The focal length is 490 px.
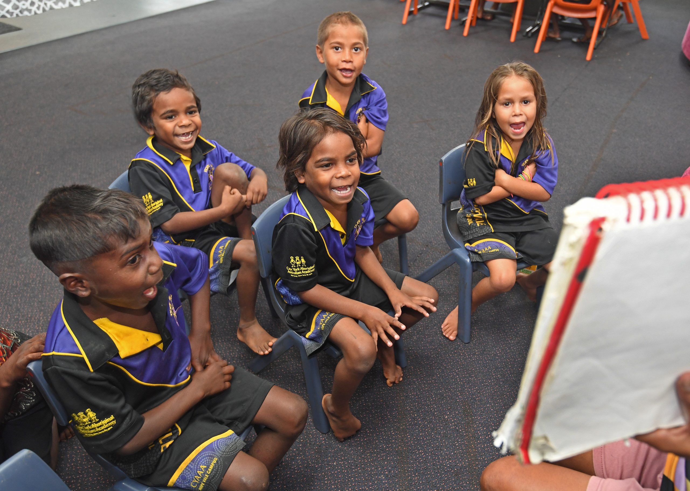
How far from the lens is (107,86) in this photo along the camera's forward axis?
12.5 ft

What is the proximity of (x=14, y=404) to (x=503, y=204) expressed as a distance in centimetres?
157

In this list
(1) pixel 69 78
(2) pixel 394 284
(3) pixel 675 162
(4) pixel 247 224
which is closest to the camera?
(2) pixel 394 284

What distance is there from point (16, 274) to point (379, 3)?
16.1ft

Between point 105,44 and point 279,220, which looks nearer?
point 279,220

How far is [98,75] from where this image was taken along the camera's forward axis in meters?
3.99

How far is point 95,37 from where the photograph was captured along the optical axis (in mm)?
4824

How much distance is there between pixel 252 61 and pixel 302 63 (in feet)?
1.45

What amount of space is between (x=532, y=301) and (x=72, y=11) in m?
6.02

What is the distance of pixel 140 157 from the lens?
161 cm

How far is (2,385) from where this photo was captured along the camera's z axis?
3.61 feet

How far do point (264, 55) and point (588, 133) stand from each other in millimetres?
2737

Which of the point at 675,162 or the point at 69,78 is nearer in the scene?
the point at 675,162

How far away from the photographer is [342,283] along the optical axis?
4.94ft

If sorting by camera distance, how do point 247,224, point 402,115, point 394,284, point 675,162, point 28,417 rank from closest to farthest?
1. point 28,417
2. point 394,284
3. point 247,224
4. point 675,162
5. point 402,115

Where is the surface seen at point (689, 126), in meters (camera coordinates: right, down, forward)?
(2.21, -0.76, 3.13)

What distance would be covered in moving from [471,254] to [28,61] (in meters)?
4.44

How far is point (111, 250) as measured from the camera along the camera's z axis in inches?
39.4

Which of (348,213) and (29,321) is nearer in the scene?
(348,213)

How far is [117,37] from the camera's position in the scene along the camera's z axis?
15.7 feet

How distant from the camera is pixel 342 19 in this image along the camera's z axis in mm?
1974

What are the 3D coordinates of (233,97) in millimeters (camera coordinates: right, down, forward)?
(-821, -1093, 3607)

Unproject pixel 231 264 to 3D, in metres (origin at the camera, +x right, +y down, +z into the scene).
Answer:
(-0.38, 0.06, 1.63)
